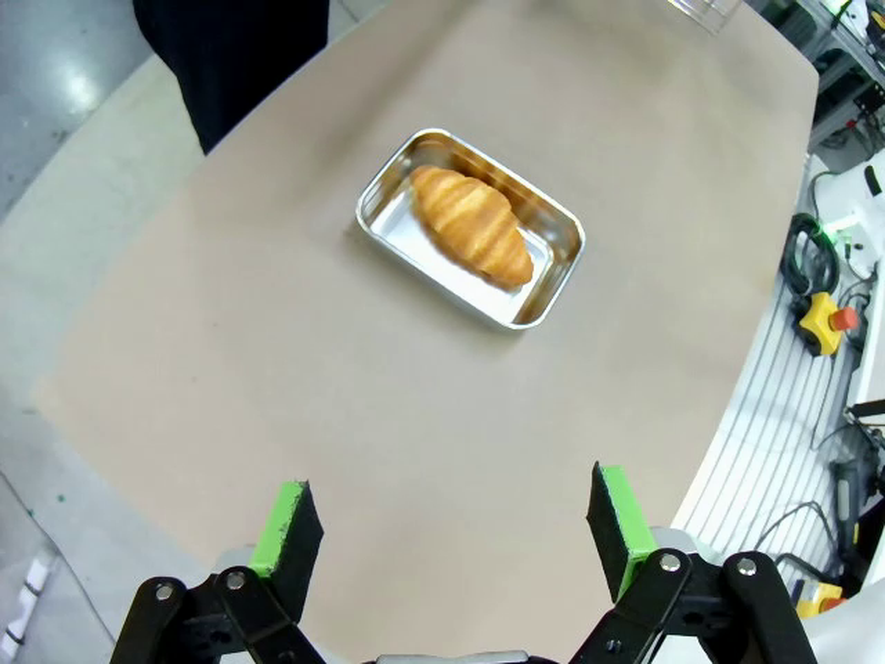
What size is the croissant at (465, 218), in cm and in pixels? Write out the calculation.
True size ≈ 13.0 cm
Endpoints: (412, 185), (530, 260)
Size in pixels = √((530 − 412)² + (260 − 185)²) = 140 px
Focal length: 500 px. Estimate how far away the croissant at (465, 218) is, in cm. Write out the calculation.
Distance from the camera = focal length × true size / size in pixels = 500 × 13.0 / 140 = 46.4 cm
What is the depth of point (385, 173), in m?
0.424
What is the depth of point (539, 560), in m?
0.426
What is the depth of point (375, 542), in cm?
40.6
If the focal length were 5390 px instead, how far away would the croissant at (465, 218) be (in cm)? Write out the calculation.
Distance from the camera = focal length × true size / size in pixels = 5390 × 13.0 / 140 = 500.5 cm
